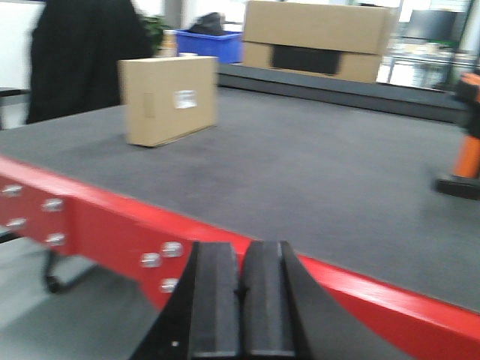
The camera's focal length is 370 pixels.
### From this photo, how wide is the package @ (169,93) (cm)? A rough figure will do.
16

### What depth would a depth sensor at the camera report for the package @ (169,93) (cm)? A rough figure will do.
69

